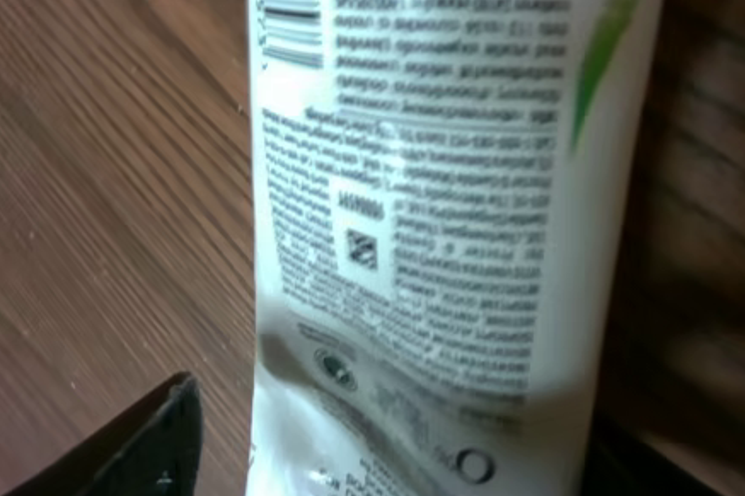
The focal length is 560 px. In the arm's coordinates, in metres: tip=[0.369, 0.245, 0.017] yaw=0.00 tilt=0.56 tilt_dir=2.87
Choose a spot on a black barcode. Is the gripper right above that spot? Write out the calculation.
Black barcode: pixel (292, 23)
Spot straight below the gripper: (360, 405)
Gap right in the picture: about 0.003 m
Gap up in the picture: about 0.061 m
Picture right, in the arm's axes = (cos(yaw), sin(yaw)) = (cos(0.00), sin(0.00)) = (1.000, 0.000)
Picture up, in the arm's axes = (-sin(yaw), cos(yaw)) = (0.000, 1.000)
Move = gap right * picture right + gap up * picture up = 0.003 * (1.000, 0.000) + 0.061 * (0.000, 1.000) = (0.003, 0.061) m
New position = tip + move = (0.369, 0.245) + (0.003, 0.061) = (0.372, 0.306) m
Distance to move = sqrt(0.003^2 + 0.061^2) = 0.061 m
Lined up (within 0.02 m)? 0.061 >= 0.02, so no
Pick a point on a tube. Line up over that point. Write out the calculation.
Tube: pixel (456, 11)
Spot straight below the gripper: (360, 405)
Gap right in the picture: about 0.022 m
Gap up in the picture: about 0.062 m
Picture right, in the arm's axes = (cos(yaw), sin(yaw)) = (cos(0.00), sin(0.00)) = (1.000, 0.000)
Picture up, in the arm's axes = (-sin(yaw), cos(yaw)) = (0.000, 1.000)
Move = gap right * picture right + gap up * picture up = 0.022 * (1.000, 0.000) + 0.062 * (0.000, 1.000) = (0.022, 0.062) m
New position = tip + move = (0.369, 0.245) + (0.022, 0.062) = (0.391, 0.307) m
Distance to move = sqrt(0.022^2 + 0.062^2) = 0.066 m
Lined up already (within 0.02 m)? 0.066 >= 0.02, so no
